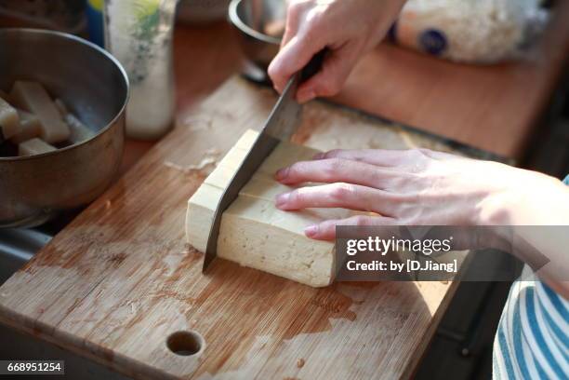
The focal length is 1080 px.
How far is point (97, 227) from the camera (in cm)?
83.4
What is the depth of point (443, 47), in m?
1.081
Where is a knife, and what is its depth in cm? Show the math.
Pixel: (263, 147)
Opposite edges: (202, 270), (324, 48)
Size in the image = sqrt((324 - 202)^2 + (270 - 48)^2) = 253 px
Actual size: about 20.0 cm
Distance from the camera = focal length * actual size / size in the image = 1080 * 20.0 / 253 = 85.4 cm
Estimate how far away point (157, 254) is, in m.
0.820
